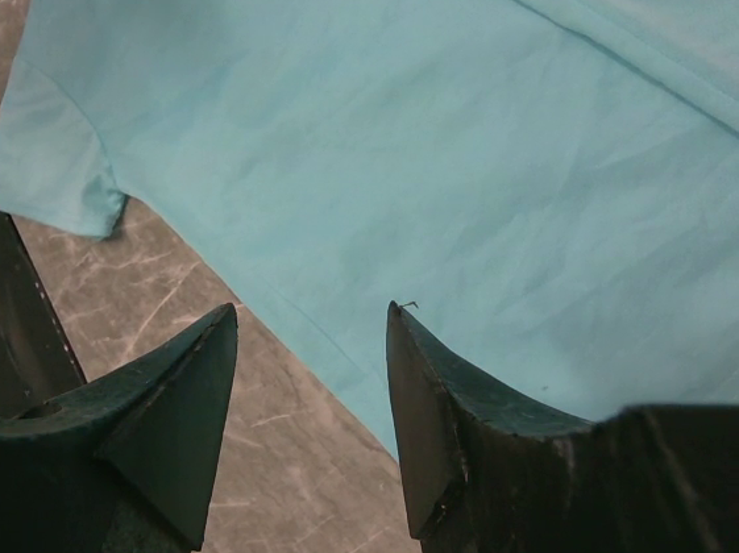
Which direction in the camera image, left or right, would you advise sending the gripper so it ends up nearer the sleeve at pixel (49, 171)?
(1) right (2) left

2

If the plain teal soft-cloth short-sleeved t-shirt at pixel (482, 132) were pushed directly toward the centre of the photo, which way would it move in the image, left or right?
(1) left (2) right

1

